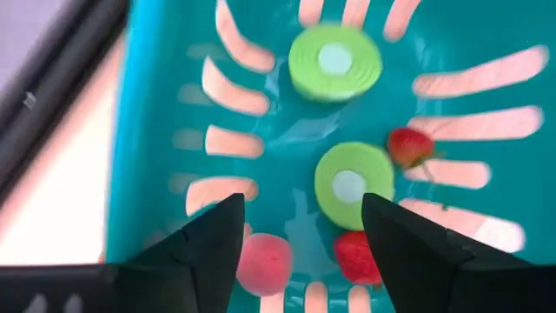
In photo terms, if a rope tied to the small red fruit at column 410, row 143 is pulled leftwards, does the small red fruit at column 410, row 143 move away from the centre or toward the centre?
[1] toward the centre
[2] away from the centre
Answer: [1] toward the centre
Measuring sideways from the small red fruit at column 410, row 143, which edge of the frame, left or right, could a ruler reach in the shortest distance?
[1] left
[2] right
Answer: [2] right
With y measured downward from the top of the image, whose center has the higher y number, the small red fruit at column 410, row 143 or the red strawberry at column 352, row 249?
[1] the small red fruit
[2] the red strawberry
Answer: [2] the red strawberry
